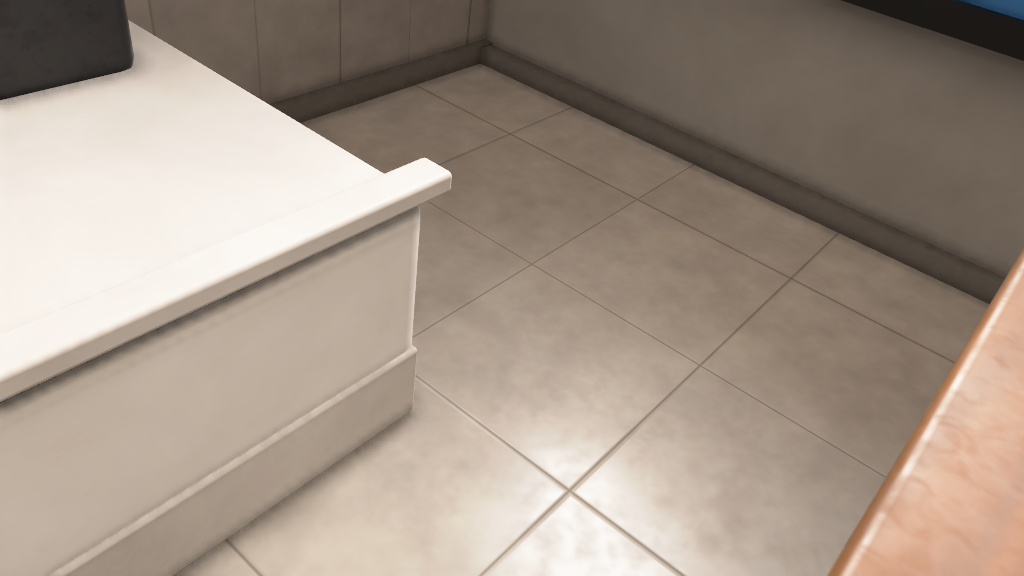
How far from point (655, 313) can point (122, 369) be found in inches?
50.02

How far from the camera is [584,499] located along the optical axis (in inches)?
58.12

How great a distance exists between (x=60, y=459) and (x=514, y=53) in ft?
7.638

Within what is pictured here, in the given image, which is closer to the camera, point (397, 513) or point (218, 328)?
point (218, 328)

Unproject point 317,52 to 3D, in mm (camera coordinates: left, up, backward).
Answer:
(595, 721, -2435)

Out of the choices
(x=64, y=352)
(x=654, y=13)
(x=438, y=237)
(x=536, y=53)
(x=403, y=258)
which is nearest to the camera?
(x=64, y=352)

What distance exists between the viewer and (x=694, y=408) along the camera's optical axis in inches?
67.00

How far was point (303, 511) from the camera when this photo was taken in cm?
137.9

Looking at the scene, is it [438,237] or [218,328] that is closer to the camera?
[218,328]

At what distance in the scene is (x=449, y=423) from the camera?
1580 mm

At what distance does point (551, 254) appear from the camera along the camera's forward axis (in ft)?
6.835

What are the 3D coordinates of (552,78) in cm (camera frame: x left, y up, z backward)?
(-14.4, 74.7, -283.6)

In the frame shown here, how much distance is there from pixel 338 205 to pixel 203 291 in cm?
24.9

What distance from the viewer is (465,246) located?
6.765 feet

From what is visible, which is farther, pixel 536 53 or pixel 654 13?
pixel 536 53

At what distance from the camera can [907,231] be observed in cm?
228.8

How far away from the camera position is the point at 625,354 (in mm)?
1810

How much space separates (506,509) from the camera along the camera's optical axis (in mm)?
1437

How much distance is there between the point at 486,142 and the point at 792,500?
1.455 m

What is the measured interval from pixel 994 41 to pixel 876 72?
318 millimetres

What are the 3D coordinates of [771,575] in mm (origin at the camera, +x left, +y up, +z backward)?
(-456, -506, -1399)

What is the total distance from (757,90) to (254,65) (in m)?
1.487

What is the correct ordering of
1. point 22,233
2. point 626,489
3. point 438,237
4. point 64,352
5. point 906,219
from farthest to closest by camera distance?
point 906,219
point 438,237
point 626,489
point 22,233
point 64,352
